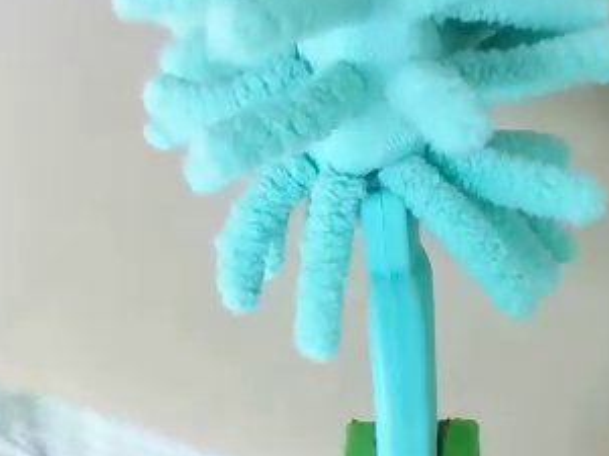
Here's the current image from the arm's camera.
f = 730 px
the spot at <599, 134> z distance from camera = 0.228 metres
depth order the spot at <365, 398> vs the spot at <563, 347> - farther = the spot at <365, 398>
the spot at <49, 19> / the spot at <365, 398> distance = 0.233 metres
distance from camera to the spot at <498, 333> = 0.282 metres
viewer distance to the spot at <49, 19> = 0.325 metres
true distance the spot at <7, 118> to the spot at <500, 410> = 0.288 metres
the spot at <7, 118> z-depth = 0.370 metres
